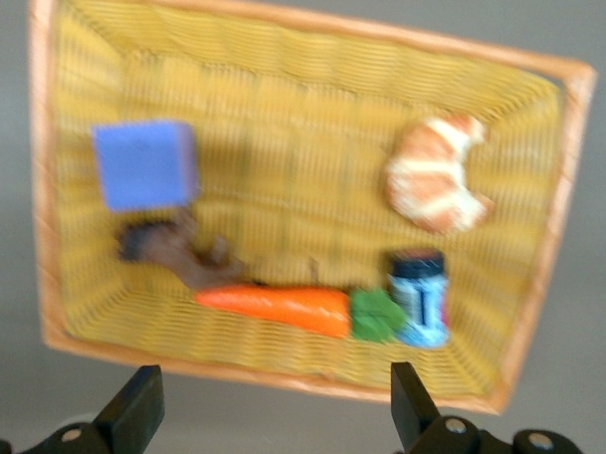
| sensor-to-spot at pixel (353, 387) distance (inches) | 13.0 |
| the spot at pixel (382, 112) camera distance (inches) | 13.3 |
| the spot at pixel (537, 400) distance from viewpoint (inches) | 15.6 |
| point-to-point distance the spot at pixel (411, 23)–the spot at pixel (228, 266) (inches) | 10.5 |
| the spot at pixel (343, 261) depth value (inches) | 14.5 |
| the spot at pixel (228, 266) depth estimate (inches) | 14.0 |
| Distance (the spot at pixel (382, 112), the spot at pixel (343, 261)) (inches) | 5.5 |
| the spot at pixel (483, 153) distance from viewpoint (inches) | 13.3 |
